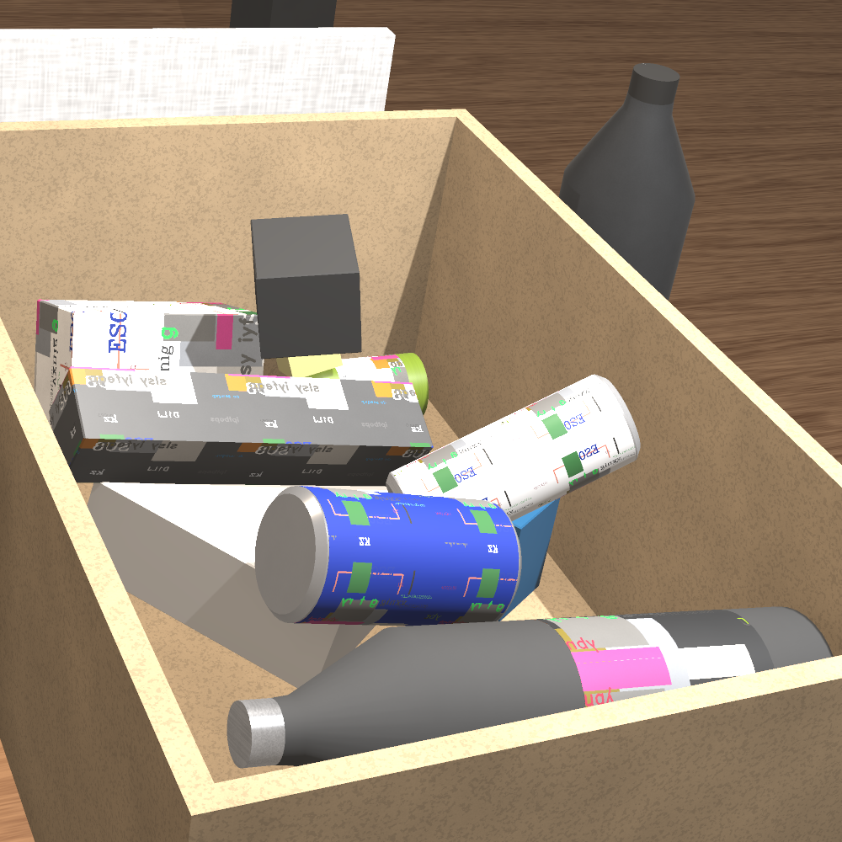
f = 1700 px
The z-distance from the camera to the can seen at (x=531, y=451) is 910 mm.
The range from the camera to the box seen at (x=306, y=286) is 988 mm.
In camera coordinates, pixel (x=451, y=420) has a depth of 1263 mm.
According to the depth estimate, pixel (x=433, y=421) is 1270 mm from the camera.
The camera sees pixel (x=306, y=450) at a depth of 923 mm.
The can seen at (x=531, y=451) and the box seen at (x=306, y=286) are 176 mm apart.
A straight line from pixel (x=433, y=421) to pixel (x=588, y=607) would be 226 mm long.
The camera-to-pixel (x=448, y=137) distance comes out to 1212 mm.
